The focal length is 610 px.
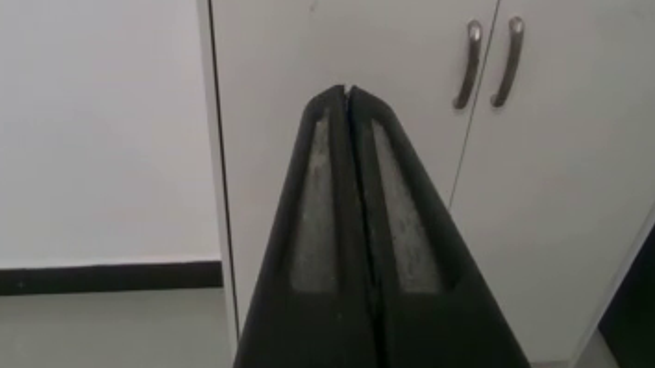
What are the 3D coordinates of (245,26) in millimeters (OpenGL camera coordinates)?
(-69, 132, -497)

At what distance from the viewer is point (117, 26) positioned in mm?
802

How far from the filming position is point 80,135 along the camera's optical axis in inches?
36.23

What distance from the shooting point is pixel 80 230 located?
3.491ft

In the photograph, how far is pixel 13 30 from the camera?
785mm

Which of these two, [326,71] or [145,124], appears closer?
[326,71]

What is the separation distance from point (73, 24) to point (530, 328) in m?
0.769

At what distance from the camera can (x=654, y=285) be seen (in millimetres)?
999

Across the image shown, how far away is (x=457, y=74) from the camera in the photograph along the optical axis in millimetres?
574

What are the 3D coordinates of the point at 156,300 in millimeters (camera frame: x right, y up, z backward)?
(-327, -220, -1168)

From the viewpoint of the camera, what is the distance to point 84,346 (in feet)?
3.607

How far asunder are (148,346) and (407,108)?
2.458 feet

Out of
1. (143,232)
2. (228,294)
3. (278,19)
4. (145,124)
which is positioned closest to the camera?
(278,19)

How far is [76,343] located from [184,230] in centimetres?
28.2

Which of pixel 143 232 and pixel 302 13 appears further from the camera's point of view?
pixel 143 232

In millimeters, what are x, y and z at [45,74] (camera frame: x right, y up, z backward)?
(-403, 156, -839)

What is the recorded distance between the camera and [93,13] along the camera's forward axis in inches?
30.90

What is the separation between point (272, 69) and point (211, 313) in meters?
0.734

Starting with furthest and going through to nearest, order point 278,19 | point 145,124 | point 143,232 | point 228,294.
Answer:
1. point 143,232
2. point 145,124
3. point 228,294
4. point 278,19

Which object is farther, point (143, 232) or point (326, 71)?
point (143, 232)

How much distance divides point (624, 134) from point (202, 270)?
2.570 ft

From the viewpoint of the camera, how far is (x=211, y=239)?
44.44 inches

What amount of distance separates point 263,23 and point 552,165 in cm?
36.7
